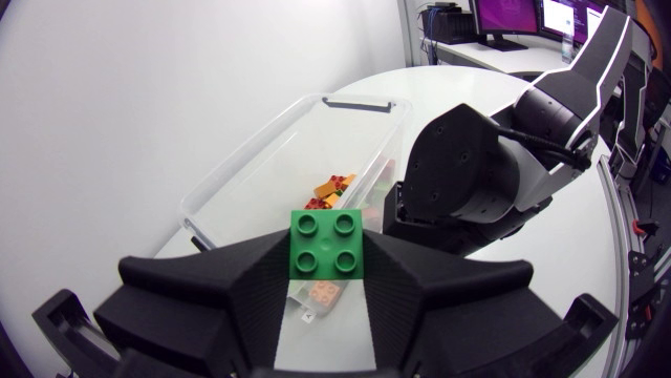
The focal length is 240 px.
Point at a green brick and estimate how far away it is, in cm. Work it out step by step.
Location: (327, 231)
Endpoints: (325, 210), (326, 279)
Span in pixels = √((326 − 325)² + (279 − 210)²) = 69 px
Physical span ≈ 3.0 cm
Depth = focal length × physical span ÷ span in pixels = 240 × 3.0 ÷ 69 = 10.4 cm
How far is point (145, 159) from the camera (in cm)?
39.0
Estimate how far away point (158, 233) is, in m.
0.437
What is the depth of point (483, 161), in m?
0.106
